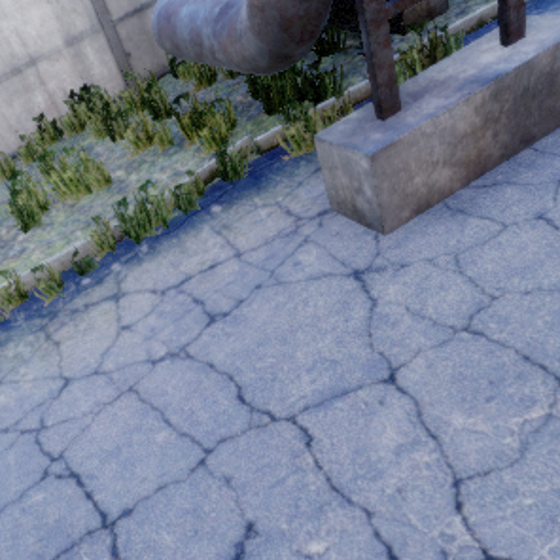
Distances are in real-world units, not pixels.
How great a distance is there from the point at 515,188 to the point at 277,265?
60.1 inches

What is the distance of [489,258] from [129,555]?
8.26 feet

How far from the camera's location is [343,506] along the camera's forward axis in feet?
8.60

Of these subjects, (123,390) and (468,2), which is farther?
(468,2)

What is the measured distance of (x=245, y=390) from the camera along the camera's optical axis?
130 inches

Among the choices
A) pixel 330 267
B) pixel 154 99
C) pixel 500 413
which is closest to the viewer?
pixel 500 413

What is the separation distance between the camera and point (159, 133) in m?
6.43

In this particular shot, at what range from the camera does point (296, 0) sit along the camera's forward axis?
4.11 metres

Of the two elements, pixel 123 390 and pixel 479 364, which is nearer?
pixel 479 364

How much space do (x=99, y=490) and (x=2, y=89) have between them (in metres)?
6.37

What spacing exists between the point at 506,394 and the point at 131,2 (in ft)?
23.7

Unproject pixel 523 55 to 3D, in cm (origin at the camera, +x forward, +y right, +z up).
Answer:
(421, 143, 135)

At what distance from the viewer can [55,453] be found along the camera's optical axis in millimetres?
3270

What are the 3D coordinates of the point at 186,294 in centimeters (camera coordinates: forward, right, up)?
(421, -68, -11)

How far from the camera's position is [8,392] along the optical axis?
384cm

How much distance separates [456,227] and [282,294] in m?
1.12

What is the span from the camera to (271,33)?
4335mm

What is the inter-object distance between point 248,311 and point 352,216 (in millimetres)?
1018

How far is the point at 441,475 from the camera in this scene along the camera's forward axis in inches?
104

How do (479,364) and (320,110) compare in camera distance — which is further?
(320,110)

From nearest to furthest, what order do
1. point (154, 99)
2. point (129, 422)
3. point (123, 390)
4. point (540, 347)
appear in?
point (540, 347)
point (129, 422)
point (123, 390)
point (154, 99)

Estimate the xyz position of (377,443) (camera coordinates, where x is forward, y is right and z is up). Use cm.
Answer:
(284, 42, -76)

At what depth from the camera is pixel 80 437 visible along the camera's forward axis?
131 inches
